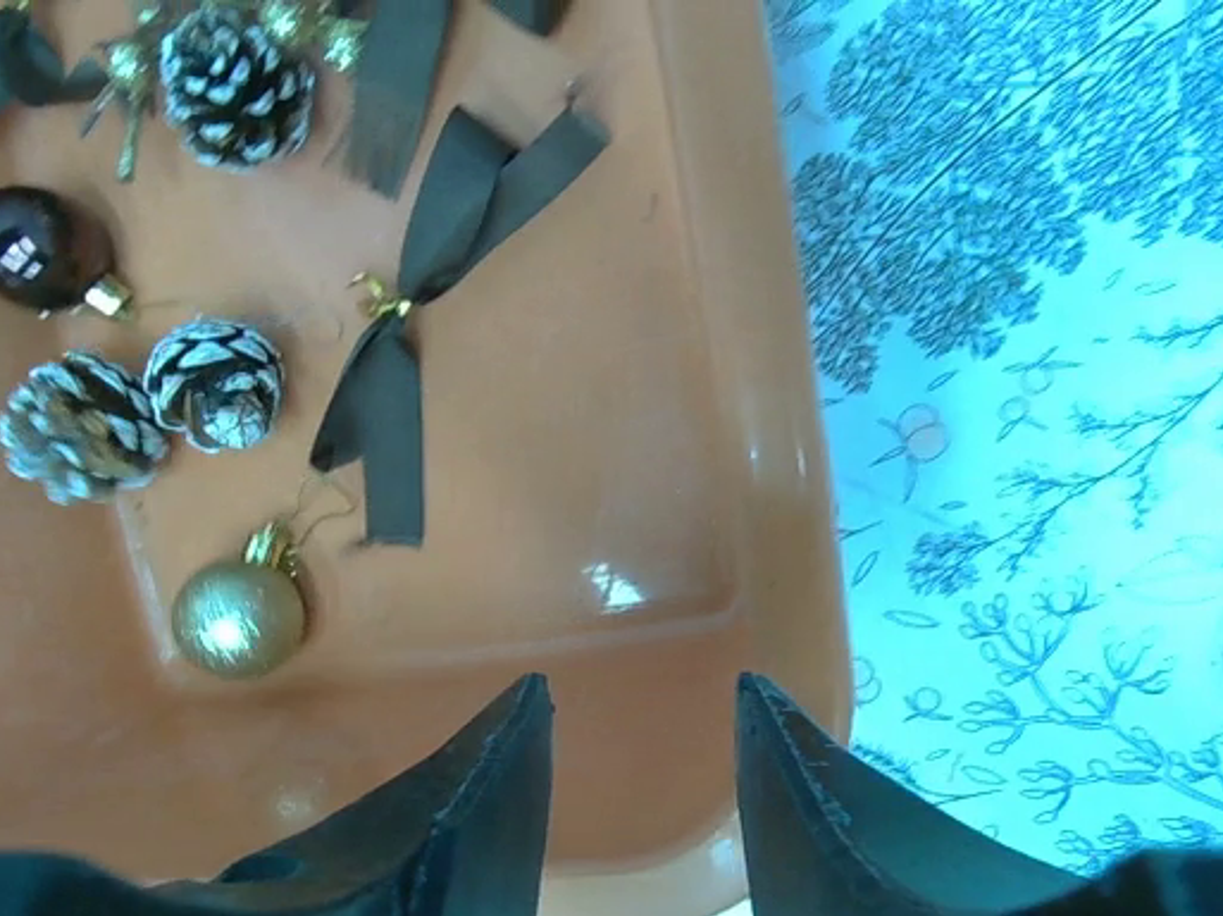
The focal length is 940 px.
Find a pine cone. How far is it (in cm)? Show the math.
Pixel: (79, 435)
Endpoints: (49, 364), (106, 498)
Size in pixels = sqrt((106 - 49)^2 + (498 - 364)^2) = 146 px
Actual size: about 4.3 cm
Depth = focal length * actual size / size in pixels = 940 * 4.3 / 146 = 27.7 cm
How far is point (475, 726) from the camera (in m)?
0.119
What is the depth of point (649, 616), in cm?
27.5
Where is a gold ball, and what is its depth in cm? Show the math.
Pixel: (239, 619)
Endpoints: (172, 620), (306, 620)
Size in pixels = 306 - 172 = 134 px
Actual size: about 4.3 cm
Depth = focal length * actual size / size in pixels = 940 * 4.3 / 134 = 30.2 cm
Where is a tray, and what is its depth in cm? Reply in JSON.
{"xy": [630, 530], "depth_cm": 27.2}
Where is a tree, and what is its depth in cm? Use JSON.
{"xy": [1016, 120], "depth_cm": 22.3}
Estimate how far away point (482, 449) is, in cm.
28.0
